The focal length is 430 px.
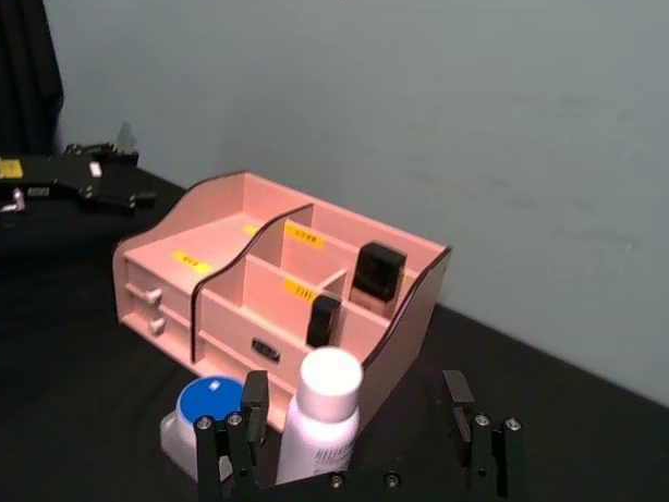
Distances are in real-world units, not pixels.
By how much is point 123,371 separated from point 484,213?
0.44m

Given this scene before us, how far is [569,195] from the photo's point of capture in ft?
1.57

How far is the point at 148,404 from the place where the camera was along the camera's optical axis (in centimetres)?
37.1

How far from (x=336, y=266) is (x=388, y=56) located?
11.41 inches

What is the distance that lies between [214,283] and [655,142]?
45.2 centimetres

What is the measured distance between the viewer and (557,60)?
446mm

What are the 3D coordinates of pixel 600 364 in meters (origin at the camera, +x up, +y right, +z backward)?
(-0.137, 0.323, -0.515)

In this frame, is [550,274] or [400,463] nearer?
[400,463]

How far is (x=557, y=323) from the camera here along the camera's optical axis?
52.8 centimetres

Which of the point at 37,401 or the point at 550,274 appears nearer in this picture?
the point at 37,401

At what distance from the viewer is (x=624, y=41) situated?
16.21 inches

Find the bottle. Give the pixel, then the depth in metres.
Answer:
(321,417), 0.236 metres

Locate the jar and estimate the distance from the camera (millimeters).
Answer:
(208, 395), 321 millimeters

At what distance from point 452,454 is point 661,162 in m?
0.35

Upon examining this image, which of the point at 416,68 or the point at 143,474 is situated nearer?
the point at 143,474

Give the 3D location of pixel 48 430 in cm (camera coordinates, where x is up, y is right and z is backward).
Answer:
(-14.2, -22.5, -33.5)

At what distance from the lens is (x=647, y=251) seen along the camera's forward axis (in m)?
0.45

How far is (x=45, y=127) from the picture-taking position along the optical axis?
97.0 cm

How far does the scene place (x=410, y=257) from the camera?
44.8 cm
